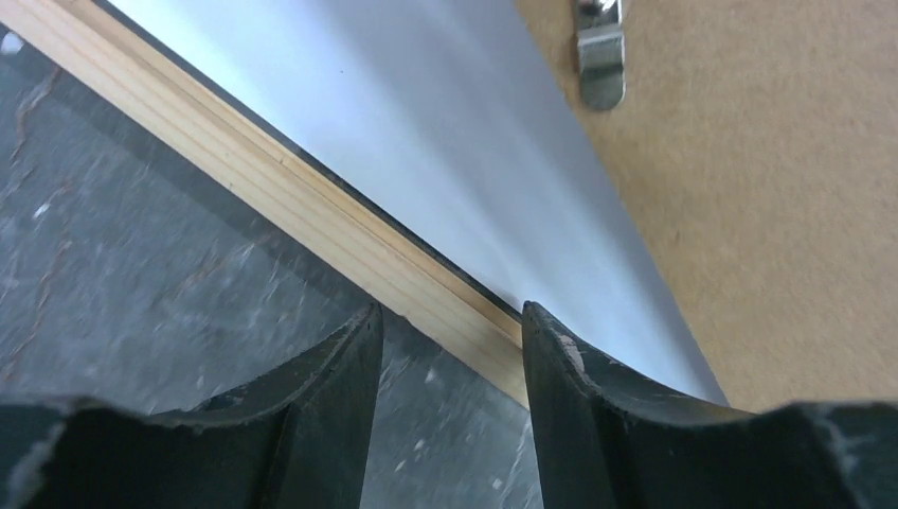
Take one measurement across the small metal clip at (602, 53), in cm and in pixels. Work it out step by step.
Real size ≈ 1.3 cm
Edge pixels: (578, 55), (623, 53)
Size in pixels = √((623 - 578)² + (55 - 53)²) = 45 px
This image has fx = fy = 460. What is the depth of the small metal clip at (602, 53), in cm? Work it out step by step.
Distance from the camera = focal length · real size / size in pixels = 460 · 1.3 / 45 = 13.3 cm
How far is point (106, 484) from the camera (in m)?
0.036
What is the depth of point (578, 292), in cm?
14.7
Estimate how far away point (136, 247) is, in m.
0.157
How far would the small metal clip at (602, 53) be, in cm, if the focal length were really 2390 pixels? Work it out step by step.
Distance from the camera = focal length · real size / size in pixels = 2390 · 1.3 / 45 = 69.0 cm
